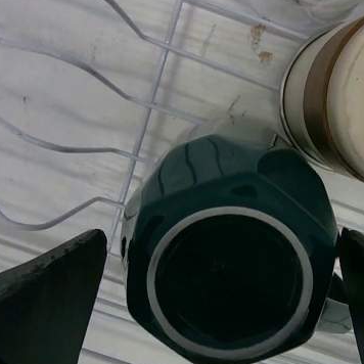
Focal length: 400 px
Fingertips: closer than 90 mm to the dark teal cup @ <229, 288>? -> yes
